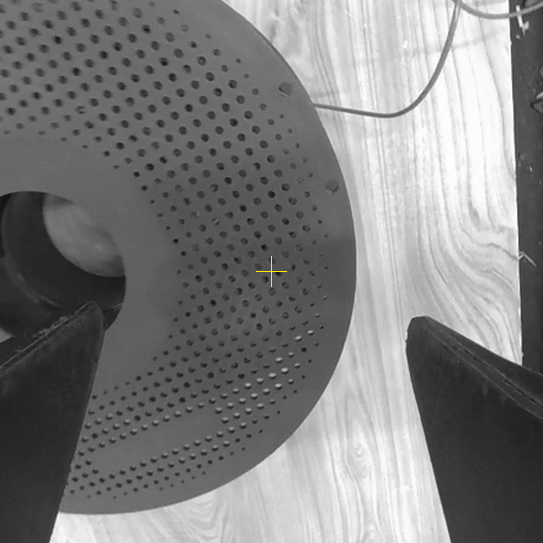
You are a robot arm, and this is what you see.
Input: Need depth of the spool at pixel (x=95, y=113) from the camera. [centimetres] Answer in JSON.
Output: {"value_cm": 15.1}
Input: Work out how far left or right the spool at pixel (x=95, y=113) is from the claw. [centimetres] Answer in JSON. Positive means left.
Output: {"left_cm": 4.6}
